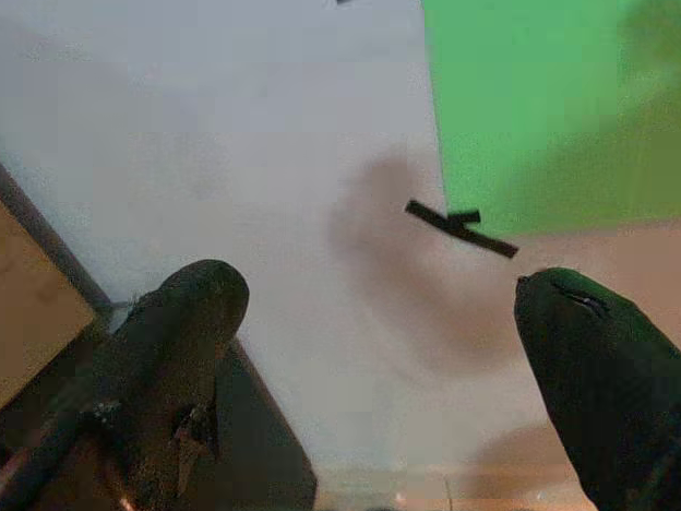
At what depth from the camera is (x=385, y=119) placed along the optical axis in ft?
1.273

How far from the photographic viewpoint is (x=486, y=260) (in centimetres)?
46.5

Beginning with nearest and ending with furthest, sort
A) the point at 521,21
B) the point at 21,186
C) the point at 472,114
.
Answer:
the point at 521,21 < the point at 472,114 < the point at 21,186

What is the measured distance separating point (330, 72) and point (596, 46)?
0.664ft

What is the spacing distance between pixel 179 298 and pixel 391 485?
0.863 m

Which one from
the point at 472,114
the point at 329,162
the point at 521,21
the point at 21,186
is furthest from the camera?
the point at 21,186

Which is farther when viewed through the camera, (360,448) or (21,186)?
(360,448)

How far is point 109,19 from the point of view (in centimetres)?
37.1

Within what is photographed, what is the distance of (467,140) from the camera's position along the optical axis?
0.387 metres

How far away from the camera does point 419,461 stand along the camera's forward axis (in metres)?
0.789

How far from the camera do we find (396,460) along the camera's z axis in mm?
796

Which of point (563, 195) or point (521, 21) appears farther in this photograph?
point (563, 195)

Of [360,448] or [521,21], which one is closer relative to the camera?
[521,21]

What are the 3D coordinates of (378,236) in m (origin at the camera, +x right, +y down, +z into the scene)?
(0.039, -0.019, 0.469)

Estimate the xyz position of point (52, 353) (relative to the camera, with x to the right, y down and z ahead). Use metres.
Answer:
(-0.337, 0.115, 0.518)

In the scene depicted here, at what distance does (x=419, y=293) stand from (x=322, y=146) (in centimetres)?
20.5

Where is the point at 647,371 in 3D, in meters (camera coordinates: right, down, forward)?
(0.044, 0.017, 0.064)

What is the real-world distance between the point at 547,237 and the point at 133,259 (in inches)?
18.79

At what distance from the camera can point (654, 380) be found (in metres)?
0.063

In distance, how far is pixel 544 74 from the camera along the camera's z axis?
0.344m

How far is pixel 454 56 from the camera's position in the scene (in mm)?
346

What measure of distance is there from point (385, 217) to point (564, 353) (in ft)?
1.235

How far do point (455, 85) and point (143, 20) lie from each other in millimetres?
264
